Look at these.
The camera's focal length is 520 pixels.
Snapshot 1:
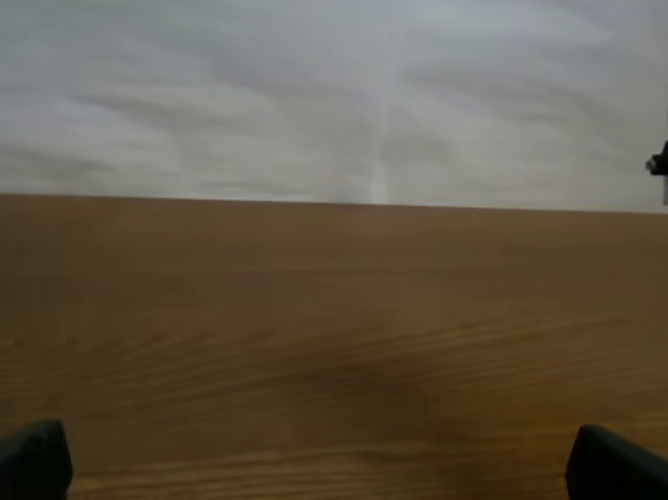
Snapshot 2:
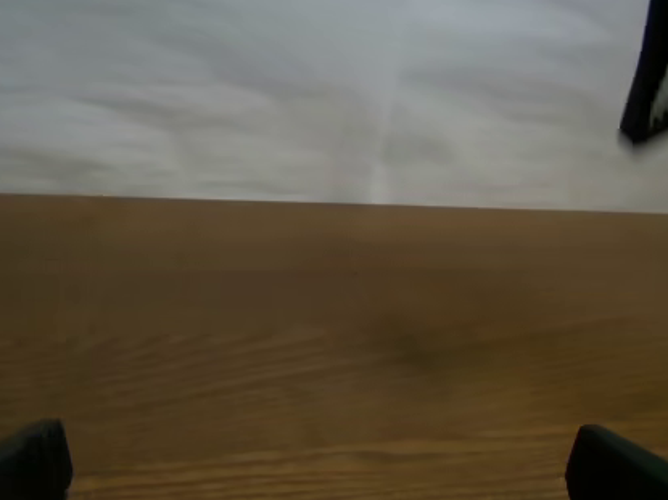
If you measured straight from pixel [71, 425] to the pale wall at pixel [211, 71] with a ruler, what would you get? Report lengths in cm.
39.7
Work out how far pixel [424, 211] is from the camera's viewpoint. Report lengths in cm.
70.0
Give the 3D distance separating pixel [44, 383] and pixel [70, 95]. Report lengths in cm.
33.7
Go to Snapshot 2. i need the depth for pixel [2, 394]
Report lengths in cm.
31.6
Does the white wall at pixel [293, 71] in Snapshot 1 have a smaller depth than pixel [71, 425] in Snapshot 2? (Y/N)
N
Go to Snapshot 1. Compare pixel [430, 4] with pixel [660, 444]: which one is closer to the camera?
pixel [660, 444]
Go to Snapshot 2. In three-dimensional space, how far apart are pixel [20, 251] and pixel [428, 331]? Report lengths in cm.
37.5
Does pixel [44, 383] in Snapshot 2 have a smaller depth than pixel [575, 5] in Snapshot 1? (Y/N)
Y
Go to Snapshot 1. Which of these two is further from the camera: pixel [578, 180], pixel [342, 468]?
pixel [578, 180]
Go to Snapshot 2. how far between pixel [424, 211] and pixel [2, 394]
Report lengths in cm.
52.4
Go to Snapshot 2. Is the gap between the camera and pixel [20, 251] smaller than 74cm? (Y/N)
Y
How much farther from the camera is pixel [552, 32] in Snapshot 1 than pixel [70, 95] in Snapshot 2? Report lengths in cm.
10.2
